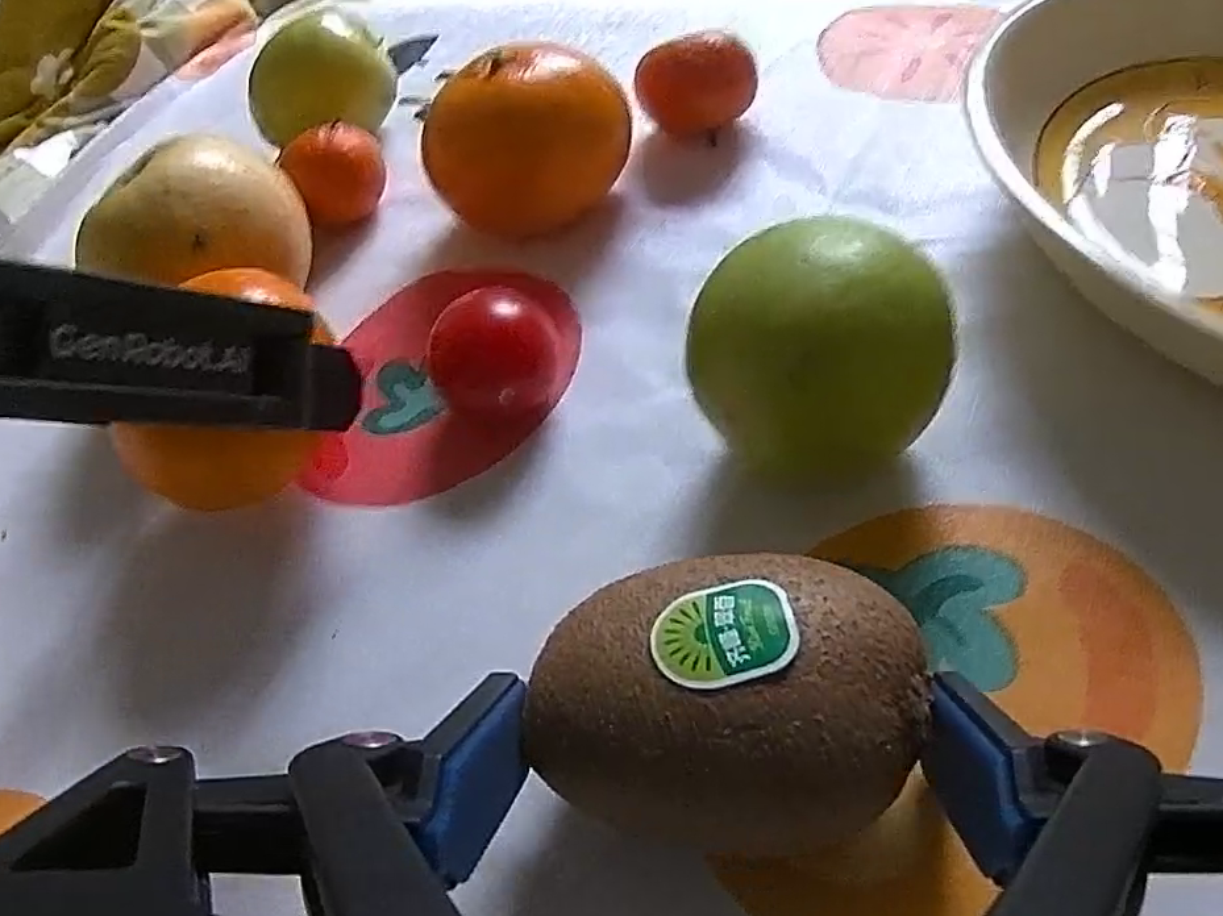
What depth does the camera see the green apple at? No need to be exact.
18 cm.
Estimate, in the real 3D scene, the distance from the brown kiwi @ column 726, row 704 to the cream bowl @ column 1009, row 86. No need to be exact.
20 cm.
Before the grasp: does the green apple fit within a 9 cm grip aperture? Reply YES or NO.
YES.
Is the brown kiwi more than 3 cm in width? Reply YES or NO.
YES.
Out of the cream bowl and the brown kiwi, which is closer in?
The brown kiwi.
